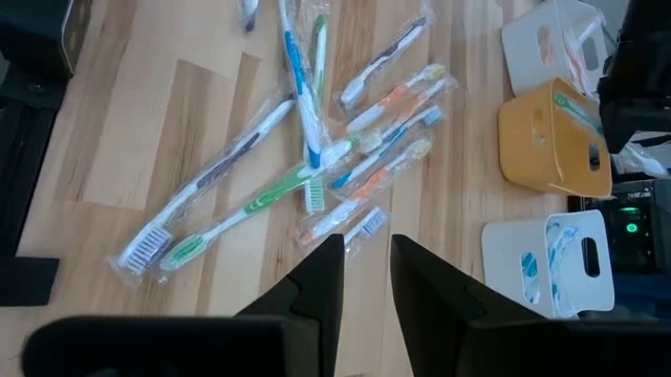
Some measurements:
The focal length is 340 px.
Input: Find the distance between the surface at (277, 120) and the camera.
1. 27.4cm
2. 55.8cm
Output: 1
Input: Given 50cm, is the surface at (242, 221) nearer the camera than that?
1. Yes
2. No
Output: 1
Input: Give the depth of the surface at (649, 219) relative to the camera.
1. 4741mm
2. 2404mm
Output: 2
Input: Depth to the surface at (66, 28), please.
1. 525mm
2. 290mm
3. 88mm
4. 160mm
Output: 4
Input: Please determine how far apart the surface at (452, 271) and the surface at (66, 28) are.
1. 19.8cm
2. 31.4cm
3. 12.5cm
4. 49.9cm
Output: 1
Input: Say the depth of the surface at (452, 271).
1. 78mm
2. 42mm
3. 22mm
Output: 1
